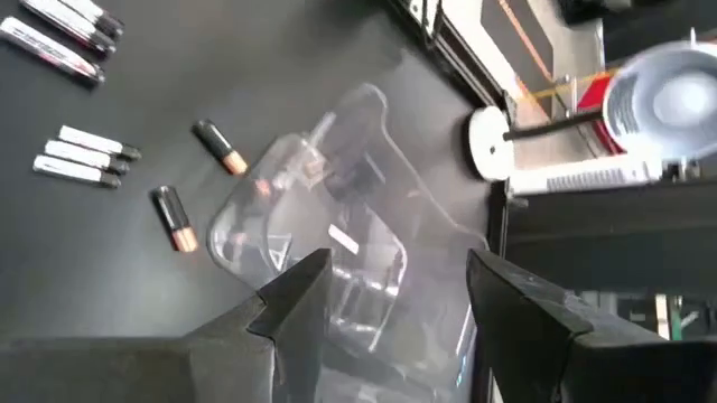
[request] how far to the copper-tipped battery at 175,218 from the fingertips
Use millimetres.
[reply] 223 mm.
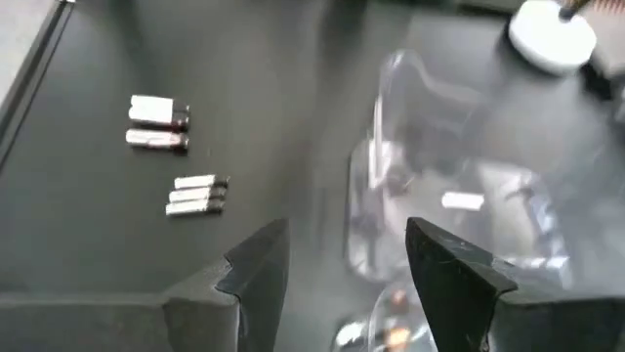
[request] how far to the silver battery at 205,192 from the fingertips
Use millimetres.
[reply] 201 mm.
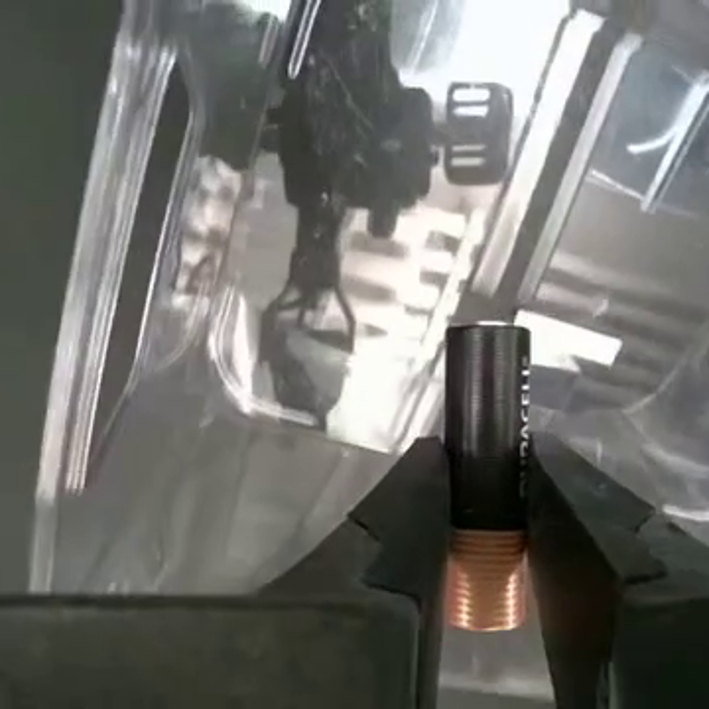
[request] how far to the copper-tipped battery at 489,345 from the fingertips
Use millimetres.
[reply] 25 mm.
